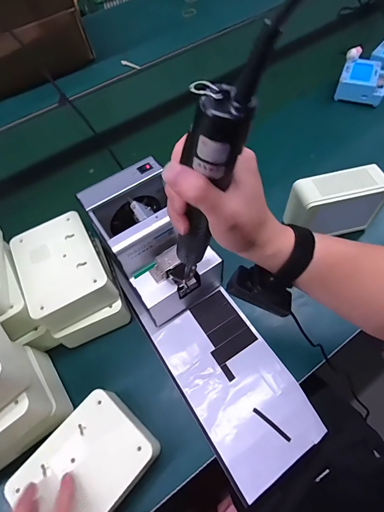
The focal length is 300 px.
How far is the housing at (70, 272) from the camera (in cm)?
42.8
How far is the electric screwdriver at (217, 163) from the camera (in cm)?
27.8
